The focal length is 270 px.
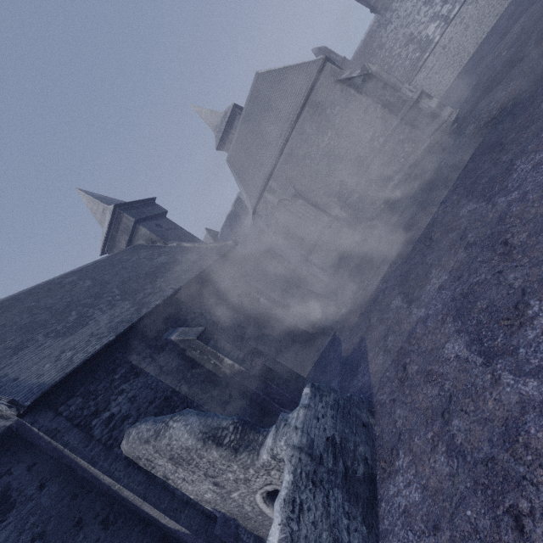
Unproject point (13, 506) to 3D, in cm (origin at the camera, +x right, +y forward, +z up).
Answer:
(-559, 589, -511)

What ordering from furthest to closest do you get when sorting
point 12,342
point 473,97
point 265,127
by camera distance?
1. point 265,127
2. point 473,97
3. point 12,342

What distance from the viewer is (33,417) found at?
668cm

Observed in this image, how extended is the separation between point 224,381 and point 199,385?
967 mm

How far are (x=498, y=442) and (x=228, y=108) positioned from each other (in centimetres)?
2893

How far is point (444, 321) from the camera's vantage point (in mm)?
5844

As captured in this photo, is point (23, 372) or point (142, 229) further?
point (142, 229)

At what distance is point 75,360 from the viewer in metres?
7.95

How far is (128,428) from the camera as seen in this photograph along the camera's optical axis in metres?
7.46

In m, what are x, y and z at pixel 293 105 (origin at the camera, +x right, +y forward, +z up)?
(1.37, 16.53, 10.10)

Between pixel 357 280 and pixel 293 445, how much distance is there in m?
10.1

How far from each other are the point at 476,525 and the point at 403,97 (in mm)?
16341

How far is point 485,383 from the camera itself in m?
4.15

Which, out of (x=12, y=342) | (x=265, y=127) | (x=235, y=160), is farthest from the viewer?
(x=235, y=160)

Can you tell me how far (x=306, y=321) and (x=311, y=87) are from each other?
42.7 ft

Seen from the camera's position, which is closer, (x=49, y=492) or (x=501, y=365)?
(x=501, y=365)

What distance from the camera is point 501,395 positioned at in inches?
151

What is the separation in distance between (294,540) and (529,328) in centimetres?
453

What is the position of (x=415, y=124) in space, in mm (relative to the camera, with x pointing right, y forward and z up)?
(7676, 14492, 7857)

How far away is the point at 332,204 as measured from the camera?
18.5m

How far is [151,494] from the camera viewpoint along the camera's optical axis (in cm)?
664

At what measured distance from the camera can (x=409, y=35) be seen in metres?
23.2
